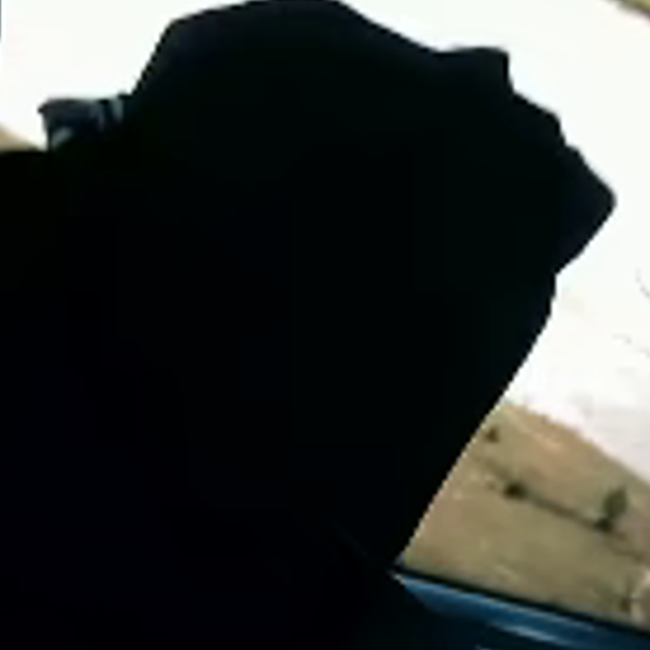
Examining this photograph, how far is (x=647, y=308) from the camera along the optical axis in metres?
0.458

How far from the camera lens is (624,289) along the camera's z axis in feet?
1.501

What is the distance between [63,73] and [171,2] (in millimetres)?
52

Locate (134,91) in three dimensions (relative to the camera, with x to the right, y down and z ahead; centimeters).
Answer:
(-7.7, -9.4, 44.6)

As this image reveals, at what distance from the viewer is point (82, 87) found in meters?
0.443

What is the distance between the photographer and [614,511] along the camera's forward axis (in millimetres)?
472

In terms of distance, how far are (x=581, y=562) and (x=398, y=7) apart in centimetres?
24.9

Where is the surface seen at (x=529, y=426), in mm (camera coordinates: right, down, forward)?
(89, 44, 466)

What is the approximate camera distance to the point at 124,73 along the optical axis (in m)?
0.443

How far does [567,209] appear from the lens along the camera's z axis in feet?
1.484

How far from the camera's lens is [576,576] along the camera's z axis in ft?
1.565

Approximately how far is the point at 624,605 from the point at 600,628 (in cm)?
1.5

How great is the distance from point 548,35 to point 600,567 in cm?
22.8

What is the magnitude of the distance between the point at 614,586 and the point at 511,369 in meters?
0.111

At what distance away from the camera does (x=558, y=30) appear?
44.3cm

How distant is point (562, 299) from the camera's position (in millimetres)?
458

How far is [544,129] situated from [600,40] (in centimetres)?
4.0

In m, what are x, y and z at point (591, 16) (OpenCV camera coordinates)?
(0.105, -0.121, 0.443)
